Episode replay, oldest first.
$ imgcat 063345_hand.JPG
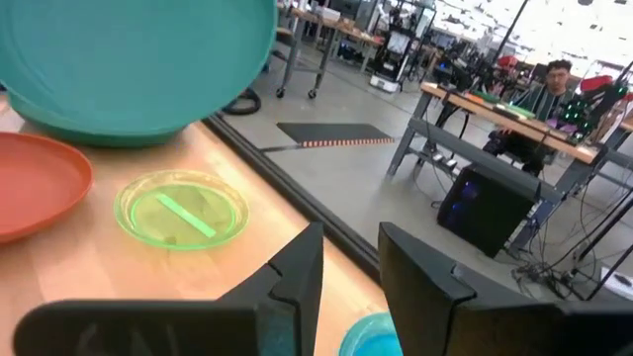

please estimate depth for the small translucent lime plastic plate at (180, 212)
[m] Roughly 0.40 meters.
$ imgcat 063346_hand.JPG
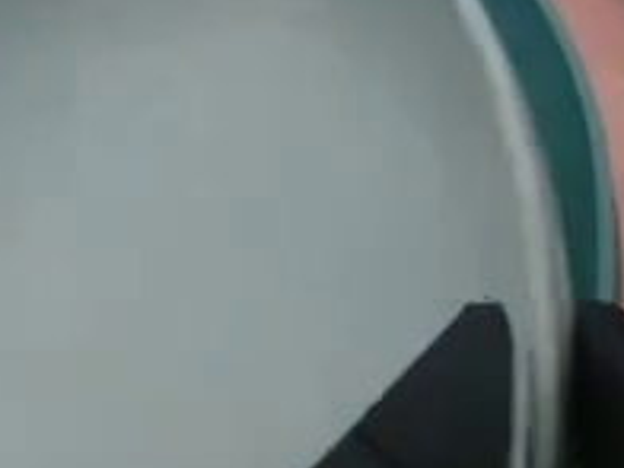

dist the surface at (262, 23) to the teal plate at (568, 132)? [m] Roughly 0.07 meters.
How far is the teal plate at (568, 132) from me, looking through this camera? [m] Roughly 0.19 meters.
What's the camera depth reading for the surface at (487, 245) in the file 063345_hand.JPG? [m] Roughly 2.17 meters.
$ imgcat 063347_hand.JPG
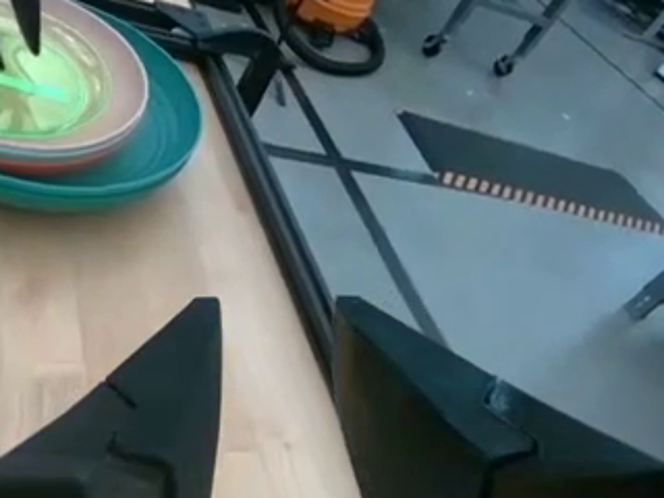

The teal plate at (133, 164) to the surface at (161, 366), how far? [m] Roughly 0.41 meters.
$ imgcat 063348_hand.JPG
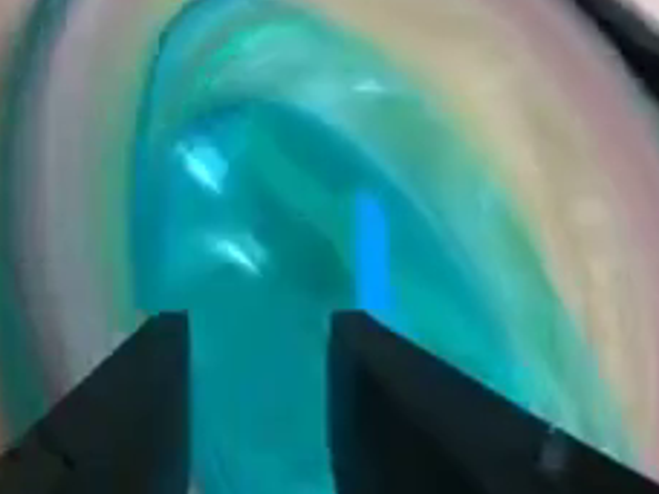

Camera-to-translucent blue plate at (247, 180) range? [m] Roughly 0.19 meters.
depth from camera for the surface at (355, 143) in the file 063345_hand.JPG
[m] Roughly 3.32 meters.
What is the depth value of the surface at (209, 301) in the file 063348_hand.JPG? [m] Roughly 0.18 meters.
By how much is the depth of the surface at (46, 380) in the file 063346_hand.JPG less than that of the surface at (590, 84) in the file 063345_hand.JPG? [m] 2.04 meters.
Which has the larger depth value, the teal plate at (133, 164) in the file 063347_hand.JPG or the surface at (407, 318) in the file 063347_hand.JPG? The surface at (407, 318) in the file 063347_hand.JPG.
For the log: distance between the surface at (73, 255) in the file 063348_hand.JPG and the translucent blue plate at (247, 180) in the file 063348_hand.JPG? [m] Roughly 0.05 meters.
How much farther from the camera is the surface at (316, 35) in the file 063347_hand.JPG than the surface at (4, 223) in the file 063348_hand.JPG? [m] 2.96 meters.
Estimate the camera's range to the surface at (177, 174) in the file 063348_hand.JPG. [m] Roughly 0.18 meters.
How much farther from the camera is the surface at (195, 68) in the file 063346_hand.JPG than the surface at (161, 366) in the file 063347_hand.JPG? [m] 0.14 meters.
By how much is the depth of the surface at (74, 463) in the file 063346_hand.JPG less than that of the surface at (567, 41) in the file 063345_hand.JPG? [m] 3.43 meters.
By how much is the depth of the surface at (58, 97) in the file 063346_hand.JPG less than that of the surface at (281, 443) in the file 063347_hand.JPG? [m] 0.16 meters.
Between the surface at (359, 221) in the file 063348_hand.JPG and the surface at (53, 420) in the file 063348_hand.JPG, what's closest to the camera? The surface at (53, 420) in the file 063348_hand.JPG.
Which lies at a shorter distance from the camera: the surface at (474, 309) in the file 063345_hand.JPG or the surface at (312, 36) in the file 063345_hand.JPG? The surface at (474, 309) in the file 063345_hand.JPG.
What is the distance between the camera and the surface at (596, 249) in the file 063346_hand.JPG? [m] Roughly 0.17 meters.
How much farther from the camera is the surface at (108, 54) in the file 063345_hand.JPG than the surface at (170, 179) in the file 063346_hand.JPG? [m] 0.25 meters.
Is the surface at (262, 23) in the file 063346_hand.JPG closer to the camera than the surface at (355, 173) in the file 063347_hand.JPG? Yes.
